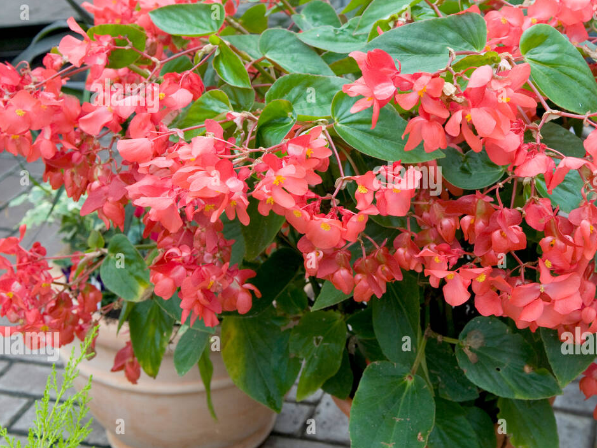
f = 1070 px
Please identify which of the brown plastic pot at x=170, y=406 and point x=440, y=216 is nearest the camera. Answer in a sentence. Point x=440, y=216 is closer.
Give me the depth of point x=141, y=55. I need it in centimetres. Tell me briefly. Roughly 123 cm.
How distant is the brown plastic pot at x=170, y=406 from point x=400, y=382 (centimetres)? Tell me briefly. About 57 cm, straight-line.
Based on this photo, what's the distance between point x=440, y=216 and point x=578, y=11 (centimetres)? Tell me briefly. roughly 27 cm
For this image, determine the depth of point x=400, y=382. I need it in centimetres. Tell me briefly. 125 cm or so.
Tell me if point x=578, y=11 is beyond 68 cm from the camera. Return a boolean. True
